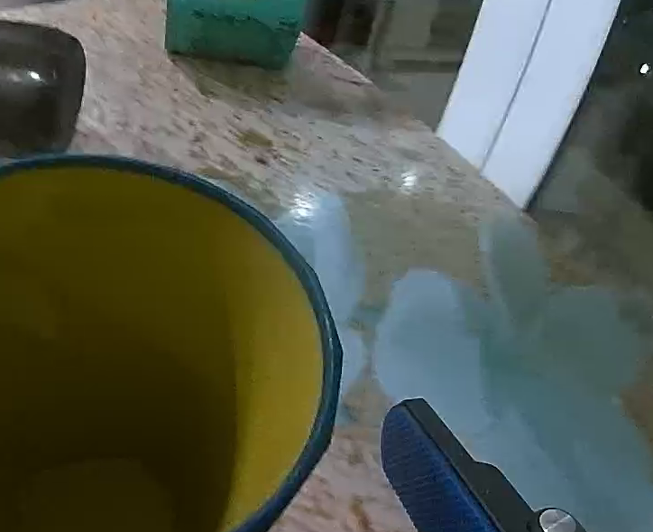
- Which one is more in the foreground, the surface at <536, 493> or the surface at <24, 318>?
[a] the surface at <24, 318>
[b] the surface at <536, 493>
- [a]
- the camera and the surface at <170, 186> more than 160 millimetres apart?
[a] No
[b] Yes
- [a]
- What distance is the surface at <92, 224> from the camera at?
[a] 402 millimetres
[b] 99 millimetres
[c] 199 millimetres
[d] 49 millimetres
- [b]
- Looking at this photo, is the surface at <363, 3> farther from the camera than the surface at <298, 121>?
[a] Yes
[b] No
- [a]
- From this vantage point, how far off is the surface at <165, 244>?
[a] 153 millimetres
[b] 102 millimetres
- [b]
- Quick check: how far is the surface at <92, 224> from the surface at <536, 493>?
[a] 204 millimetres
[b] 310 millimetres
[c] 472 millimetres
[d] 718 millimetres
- [a]
